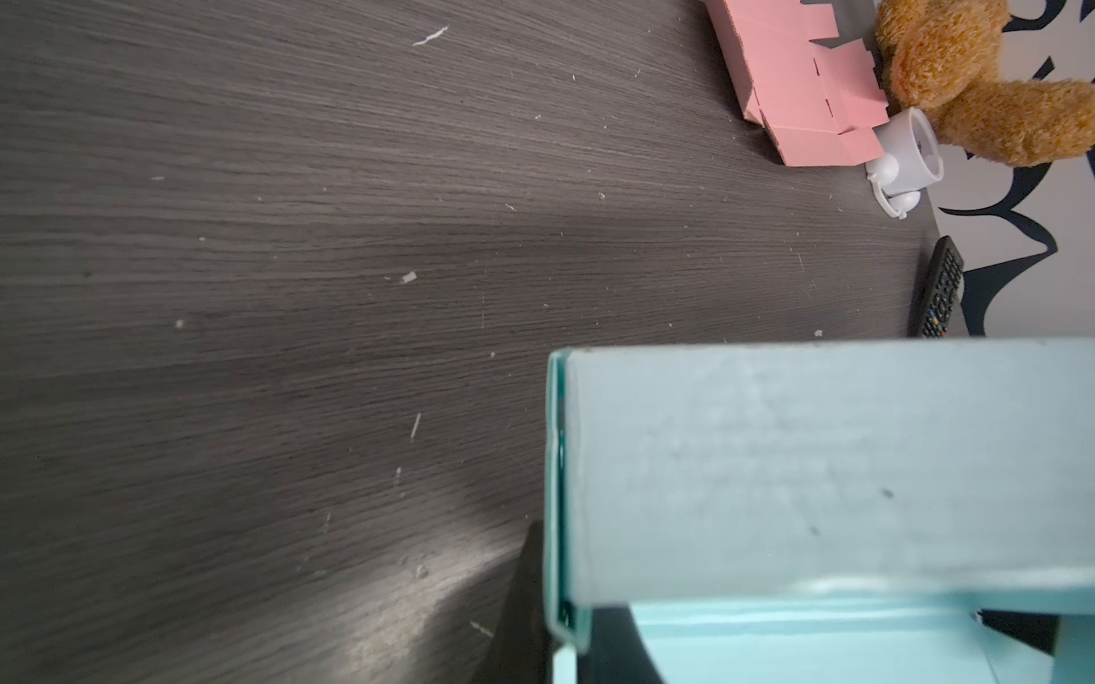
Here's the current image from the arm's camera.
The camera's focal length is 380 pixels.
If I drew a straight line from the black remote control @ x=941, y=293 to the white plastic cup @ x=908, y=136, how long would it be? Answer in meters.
around 0.169 m
